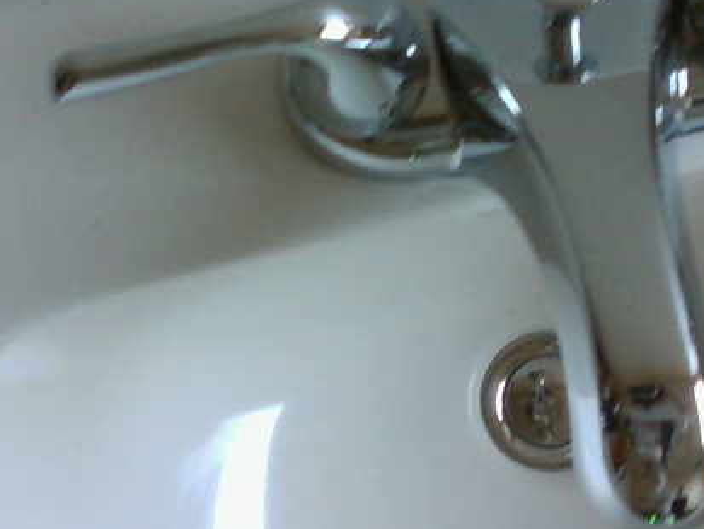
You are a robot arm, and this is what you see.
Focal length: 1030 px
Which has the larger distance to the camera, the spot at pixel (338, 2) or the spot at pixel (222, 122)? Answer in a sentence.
I think the spot at pixel (222, 122).
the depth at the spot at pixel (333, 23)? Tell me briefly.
About 9.2 in.
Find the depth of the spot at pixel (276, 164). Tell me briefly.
Maybe 11.3 in.
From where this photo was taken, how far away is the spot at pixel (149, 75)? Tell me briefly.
Somewhere near 8.9 in.
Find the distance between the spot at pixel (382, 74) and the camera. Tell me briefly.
Depth: 10.0 in.
